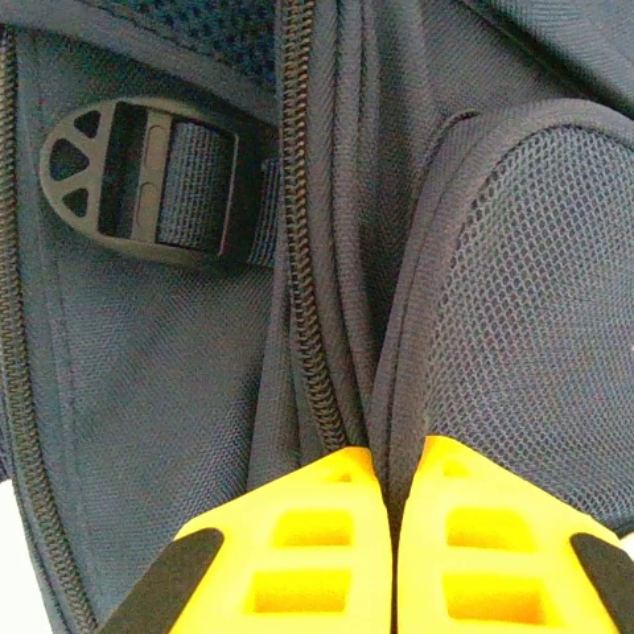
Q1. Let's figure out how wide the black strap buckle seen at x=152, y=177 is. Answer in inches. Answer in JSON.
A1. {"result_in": 1.7}

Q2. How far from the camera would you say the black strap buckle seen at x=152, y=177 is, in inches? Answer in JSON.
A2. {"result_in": 4.0}

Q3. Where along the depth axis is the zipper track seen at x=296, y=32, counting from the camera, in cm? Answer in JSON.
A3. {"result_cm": 8.7}

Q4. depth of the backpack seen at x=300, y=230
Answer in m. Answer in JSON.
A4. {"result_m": 0.092}

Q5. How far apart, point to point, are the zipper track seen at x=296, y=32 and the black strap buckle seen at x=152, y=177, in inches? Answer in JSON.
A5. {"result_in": 1.6}

